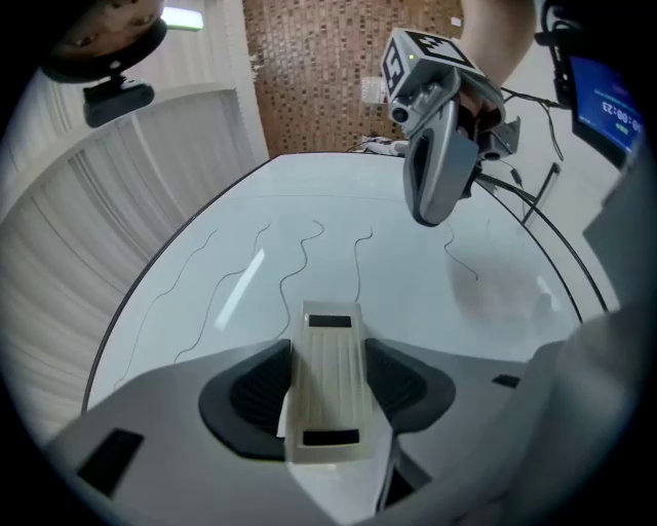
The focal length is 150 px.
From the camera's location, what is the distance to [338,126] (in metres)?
1.529

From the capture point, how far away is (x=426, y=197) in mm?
102

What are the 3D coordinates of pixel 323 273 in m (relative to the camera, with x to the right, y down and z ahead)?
(-0.006, 0.019, 0.191)

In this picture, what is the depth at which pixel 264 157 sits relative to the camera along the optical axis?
6.203ft

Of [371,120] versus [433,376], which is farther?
[371,120]

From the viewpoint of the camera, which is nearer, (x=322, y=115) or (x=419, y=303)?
(x=419, y=303)

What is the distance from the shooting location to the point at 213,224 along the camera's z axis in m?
0.286

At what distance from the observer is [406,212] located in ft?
0.920

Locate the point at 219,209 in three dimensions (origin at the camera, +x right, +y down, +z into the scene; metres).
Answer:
(-0.277, -0.125, 0.333)

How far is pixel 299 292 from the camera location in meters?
0.175

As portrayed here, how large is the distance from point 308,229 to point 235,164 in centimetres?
228.8

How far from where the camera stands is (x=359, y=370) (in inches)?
3.92

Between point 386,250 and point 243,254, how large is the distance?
8.44 inches

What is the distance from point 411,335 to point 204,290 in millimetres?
260

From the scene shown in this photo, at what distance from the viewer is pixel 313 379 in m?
0.096

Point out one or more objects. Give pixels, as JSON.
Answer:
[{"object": "eraser", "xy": [326, 411]}]

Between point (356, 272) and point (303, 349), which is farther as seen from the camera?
point (356, 272)

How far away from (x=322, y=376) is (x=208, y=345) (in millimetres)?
132
